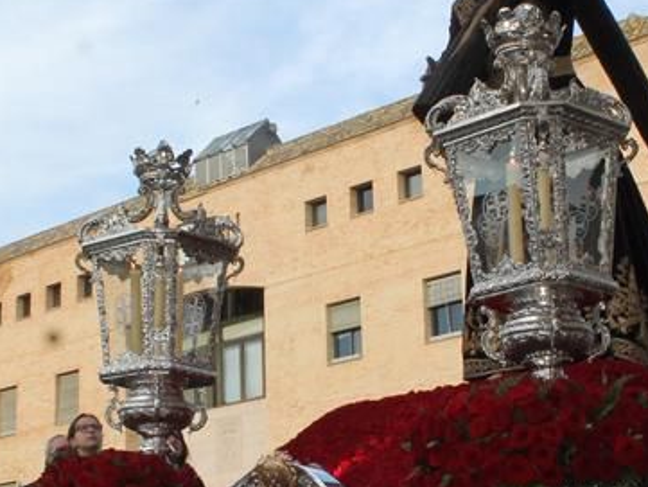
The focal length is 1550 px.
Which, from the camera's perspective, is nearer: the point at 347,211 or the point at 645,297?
the point at 645,297

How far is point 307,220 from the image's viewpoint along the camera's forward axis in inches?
1216

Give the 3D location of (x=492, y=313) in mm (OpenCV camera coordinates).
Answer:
(719, 299, 6609)

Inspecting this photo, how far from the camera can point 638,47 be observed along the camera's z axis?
27617 mm

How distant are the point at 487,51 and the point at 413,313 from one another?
2074 centimetres

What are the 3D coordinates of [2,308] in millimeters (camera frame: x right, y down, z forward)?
(-7837, 1578, 37659)

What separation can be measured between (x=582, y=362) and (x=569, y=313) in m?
0.22

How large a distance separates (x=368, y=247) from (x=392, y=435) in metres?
23.5

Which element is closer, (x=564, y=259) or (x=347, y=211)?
(x=564, y=259)

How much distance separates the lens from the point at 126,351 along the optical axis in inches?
304

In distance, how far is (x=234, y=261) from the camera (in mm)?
8245

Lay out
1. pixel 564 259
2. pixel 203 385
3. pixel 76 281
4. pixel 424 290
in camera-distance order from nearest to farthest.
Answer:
1. pixel 564 259
2. pixel 203 385
3. pixel 424 290
4. pixel 76 281

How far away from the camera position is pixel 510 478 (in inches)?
205

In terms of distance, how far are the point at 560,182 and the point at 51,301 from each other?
30821mm

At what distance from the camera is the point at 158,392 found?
7.58 meters

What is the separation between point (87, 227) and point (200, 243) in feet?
2.23

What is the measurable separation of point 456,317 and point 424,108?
2041 cm

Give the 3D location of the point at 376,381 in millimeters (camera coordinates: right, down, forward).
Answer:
(978, 2600, 29061)

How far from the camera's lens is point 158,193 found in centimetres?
808

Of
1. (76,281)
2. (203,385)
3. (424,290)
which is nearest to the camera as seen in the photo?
(203,385)

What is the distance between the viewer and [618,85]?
9287 millimetres

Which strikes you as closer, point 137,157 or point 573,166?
point 573,166

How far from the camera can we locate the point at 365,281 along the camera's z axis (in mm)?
29581
